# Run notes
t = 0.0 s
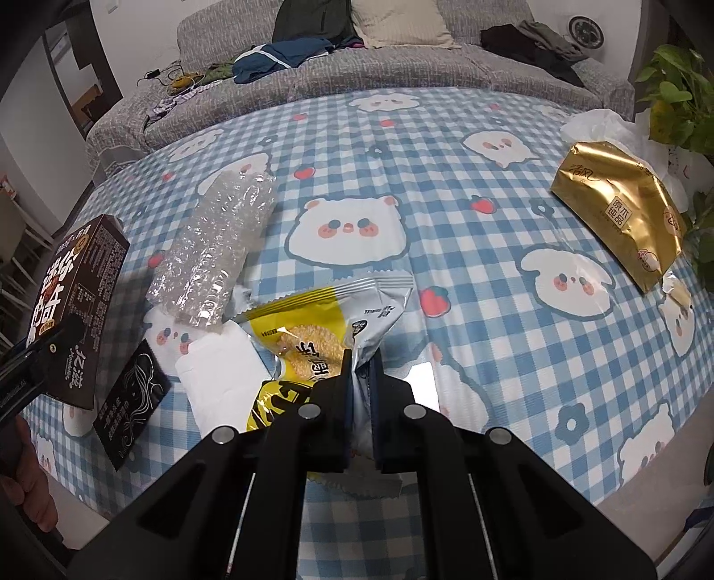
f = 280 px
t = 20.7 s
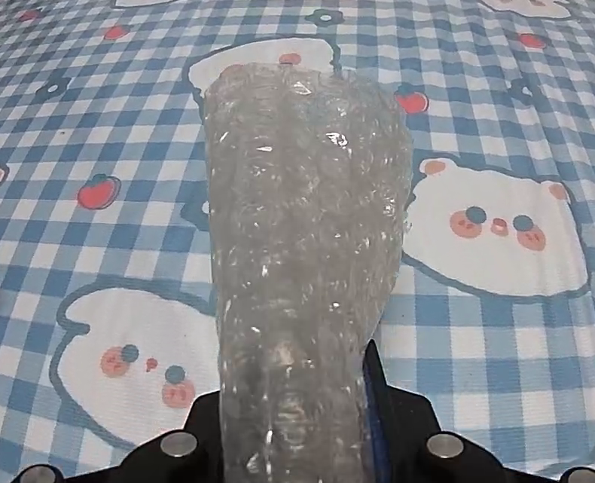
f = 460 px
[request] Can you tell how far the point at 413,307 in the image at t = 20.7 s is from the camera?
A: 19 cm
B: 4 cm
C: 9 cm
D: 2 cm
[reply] A
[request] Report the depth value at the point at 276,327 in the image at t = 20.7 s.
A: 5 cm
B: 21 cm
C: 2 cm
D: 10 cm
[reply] D
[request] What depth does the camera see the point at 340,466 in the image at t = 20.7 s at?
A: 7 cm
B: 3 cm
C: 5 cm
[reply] A
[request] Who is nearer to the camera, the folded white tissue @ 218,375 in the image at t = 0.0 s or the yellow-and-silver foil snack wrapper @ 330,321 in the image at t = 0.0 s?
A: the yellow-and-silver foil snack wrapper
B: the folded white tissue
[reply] A
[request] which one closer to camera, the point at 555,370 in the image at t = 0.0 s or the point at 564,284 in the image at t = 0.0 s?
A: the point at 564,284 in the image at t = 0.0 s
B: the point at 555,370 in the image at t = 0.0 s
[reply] B
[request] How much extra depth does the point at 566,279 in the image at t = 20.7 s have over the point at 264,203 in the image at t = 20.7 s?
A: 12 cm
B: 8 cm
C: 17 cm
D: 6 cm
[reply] B
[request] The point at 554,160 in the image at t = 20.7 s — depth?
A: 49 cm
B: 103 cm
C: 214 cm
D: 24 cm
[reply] D
